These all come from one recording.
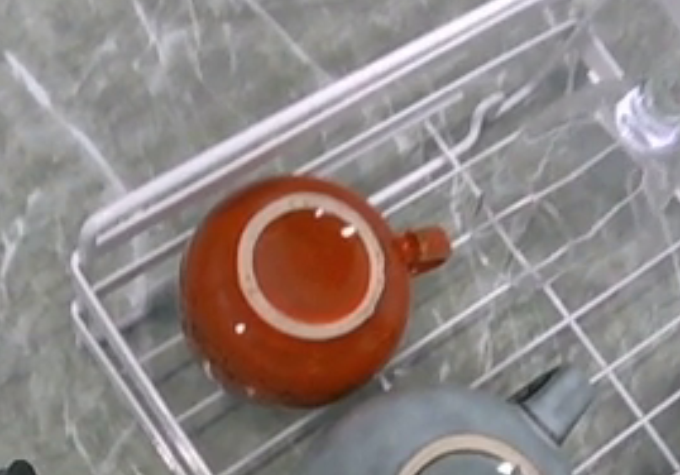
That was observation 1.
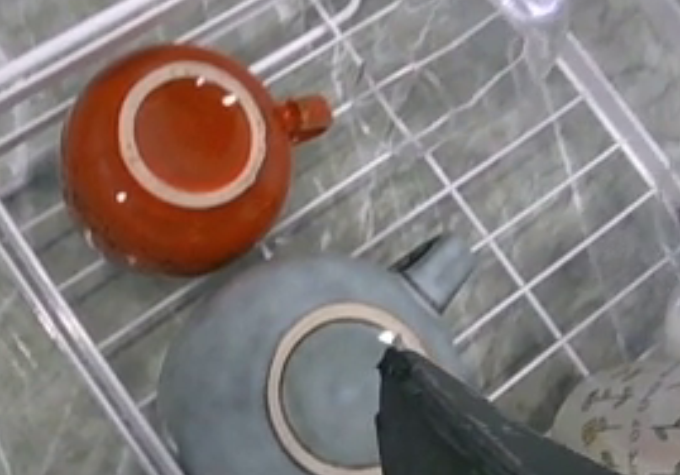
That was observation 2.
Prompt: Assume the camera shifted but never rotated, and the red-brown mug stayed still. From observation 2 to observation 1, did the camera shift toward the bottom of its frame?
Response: no

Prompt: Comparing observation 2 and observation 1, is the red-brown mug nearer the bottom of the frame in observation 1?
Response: yes

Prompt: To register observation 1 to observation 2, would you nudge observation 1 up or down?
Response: up

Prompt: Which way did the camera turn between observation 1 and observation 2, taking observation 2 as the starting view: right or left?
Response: left

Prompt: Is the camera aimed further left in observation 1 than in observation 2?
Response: yes

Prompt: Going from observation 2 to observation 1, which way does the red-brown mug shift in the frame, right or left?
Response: right

